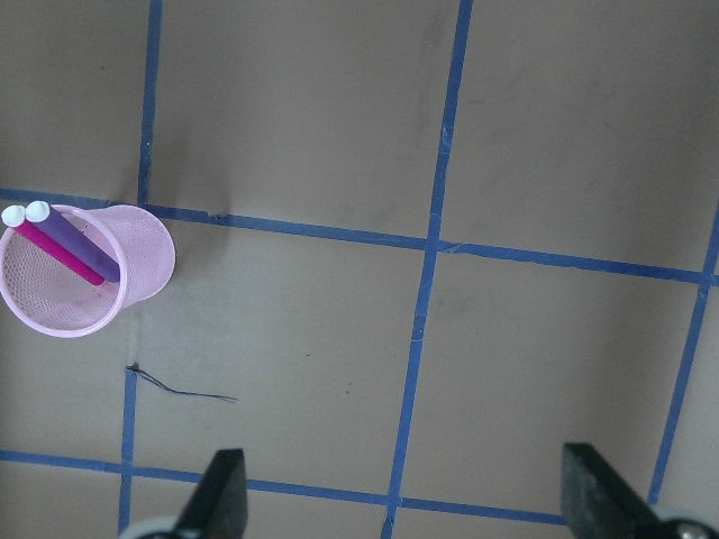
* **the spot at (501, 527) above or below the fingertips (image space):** below
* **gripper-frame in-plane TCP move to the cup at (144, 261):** left by 175 millimetres and up by 38 millimetres
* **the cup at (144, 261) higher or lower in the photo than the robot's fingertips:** higher
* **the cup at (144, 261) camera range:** 390 millimetres
